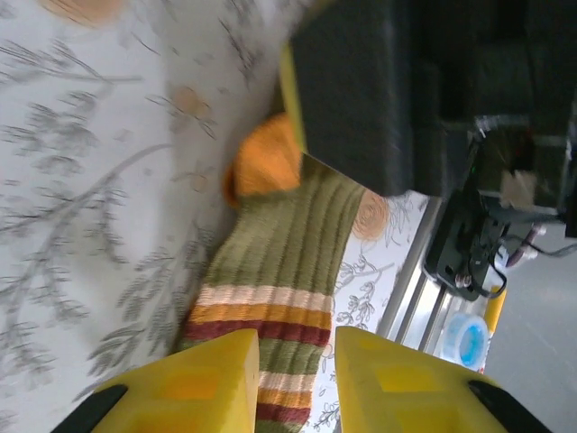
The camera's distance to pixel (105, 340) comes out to 6.4in.
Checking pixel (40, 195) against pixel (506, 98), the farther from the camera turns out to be pixel (40, 195).
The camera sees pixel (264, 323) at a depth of 7.7in.
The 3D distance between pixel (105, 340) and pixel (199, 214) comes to 2.9in.
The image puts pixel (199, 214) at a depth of 7.2in.
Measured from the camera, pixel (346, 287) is 9.3in away.
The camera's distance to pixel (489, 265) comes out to 12.6in.
